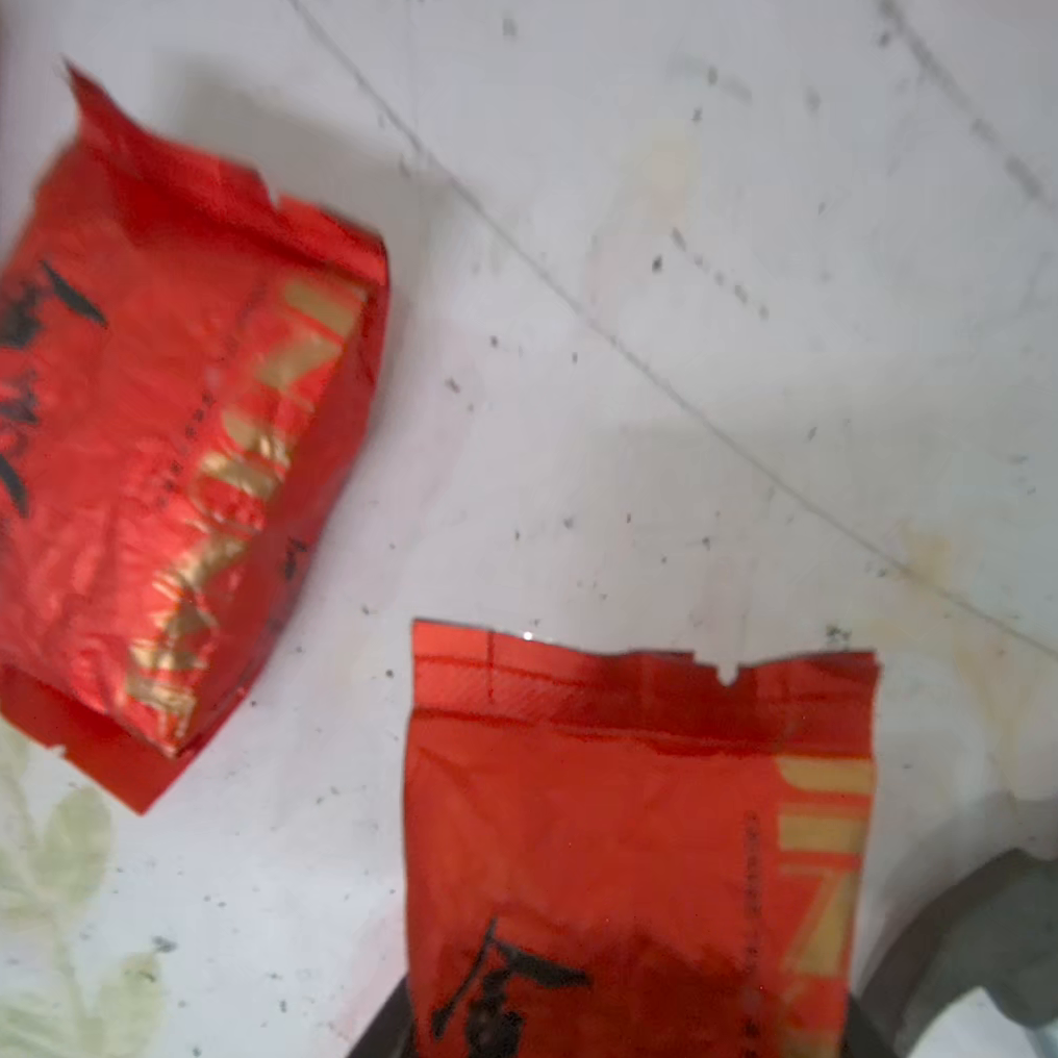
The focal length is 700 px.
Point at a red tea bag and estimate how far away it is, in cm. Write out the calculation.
Position in the image: (150, 443)
Edge pixels: (33, 737), (250, 170)
Size in pixels = √((250 - 33)² + (737 - 170)²) = 607 px
True size ≈ 9.1 cm
Depth = focal length × true size / size in pixels = 700 × 9.1 / 607 = 10.5 cm
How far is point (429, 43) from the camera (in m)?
0.12
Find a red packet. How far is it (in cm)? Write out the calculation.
Position in the image: (629, 920)
Edge pixels: (408, 927), (849, 952)
Size in pixels = √((849 - 408)² + (952 - 927)²) = 442 px
True size ≈ 4.2 cm
Depth = focal length × true size / size in pixels = 700 × 4.2 / 442 = 6.7 cm
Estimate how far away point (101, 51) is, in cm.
12.4
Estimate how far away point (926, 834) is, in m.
0.13
